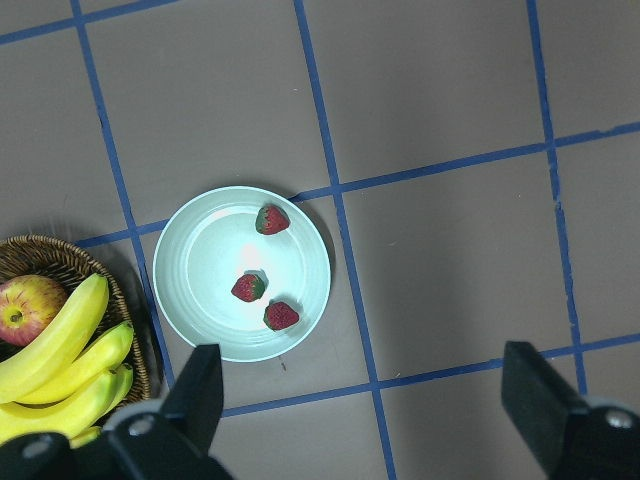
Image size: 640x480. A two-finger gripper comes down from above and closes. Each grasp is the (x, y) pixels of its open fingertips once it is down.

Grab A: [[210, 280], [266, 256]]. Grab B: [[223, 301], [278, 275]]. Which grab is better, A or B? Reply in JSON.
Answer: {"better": "B", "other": "slips"}

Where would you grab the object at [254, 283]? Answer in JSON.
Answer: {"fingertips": [[245, 304], [256, 263]]}

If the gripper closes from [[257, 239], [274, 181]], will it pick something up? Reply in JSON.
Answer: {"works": true}

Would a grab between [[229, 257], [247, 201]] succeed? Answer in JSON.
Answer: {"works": false, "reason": "too_narrow"}

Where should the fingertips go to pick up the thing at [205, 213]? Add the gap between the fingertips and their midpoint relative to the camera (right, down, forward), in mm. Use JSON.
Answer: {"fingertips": [[260, 239], [281, 185]], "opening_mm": 65, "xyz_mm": [-63, -29, 520]}

